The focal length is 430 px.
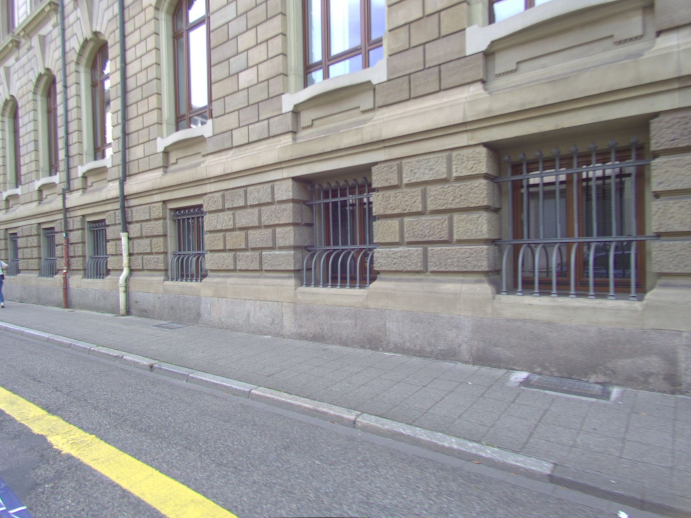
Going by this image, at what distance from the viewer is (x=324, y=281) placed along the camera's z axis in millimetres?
6916

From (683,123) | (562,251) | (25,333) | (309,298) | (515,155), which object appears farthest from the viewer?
(25,333)

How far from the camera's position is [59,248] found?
1311 centimetres

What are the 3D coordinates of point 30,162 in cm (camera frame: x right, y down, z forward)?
(-1109, -329, 1466)

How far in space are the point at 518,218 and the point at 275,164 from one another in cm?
396

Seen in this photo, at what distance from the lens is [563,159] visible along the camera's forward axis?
549cm

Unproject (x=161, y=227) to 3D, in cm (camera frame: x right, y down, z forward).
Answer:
(-420, -70, 964)

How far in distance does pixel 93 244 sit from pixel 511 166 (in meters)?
11.6

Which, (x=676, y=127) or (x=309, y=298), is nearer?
(x=676, y=127)

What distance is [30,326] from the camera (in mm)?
9969

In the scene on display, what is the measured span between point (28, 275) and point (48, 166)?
3850mm

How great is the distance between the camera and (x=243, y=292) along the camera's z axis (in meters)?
7.87

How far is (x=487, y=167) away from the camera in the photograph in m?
5.31

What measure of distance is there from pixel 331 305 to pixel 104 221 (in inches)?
344

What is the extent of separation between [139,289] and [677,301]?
10.0 m

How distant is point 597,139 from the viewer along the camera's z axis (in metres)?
4.81

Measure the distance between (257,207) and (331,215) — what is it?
4.45ft

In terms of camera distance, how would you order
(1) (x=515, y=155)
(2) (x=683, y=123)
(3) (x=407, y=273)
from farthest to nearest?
(3) (x=407, y=273)
(1) (x=515, y=155)
(2) (x=683, y=123)

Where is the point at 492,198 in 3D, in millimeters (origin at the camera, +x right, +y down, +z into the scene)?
(1786, -719, 5345)

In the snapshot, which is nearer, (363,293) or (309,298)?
(363,293)

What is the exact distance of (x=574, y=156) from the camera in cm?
543

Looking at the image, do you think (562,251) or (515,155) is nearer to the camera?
(562,251)

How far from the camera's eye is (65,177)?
12970mm
